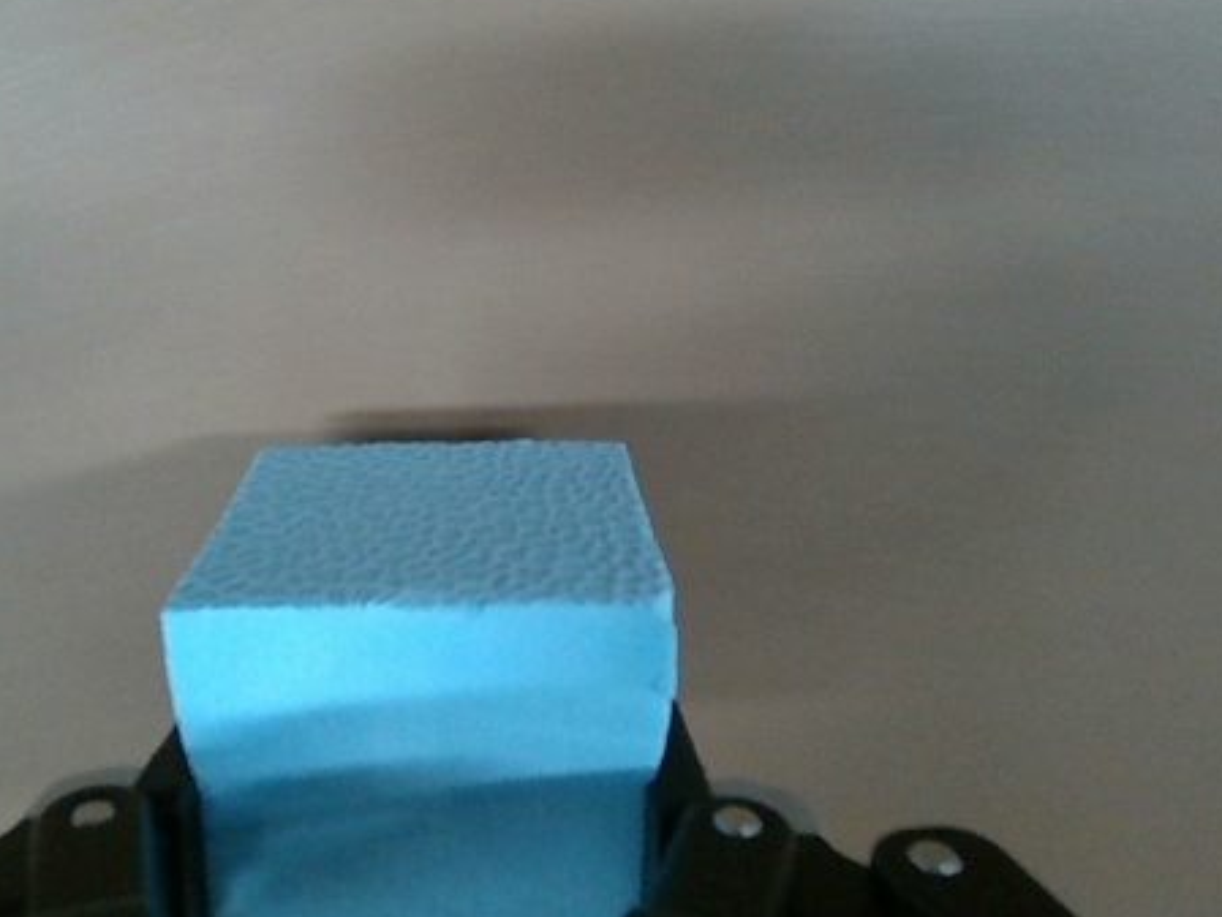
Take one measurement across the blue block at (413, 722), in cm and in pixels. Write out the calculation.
Physical span: about 5.5 cm
Edge pixels: (178, 722), (665, 722)
Apparent span = 665 - 178 = 487 px
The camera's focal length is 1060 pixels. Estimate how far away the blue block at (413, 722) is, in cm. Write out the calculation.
Distance from the camera = focal length * physical span / apparent span = 1060 * 5.5 / 487 = 12.0 cm
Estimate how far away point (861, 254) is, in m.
0.181
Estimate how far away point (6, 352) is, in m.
0.178
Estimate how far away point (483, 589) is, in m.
0.118
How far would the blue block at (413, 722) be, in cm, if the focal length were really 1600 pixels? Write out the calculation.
Distance from the camera = focal length * physical span / apparent span = 1600 * 5.5 / 487 = 18.1 cm
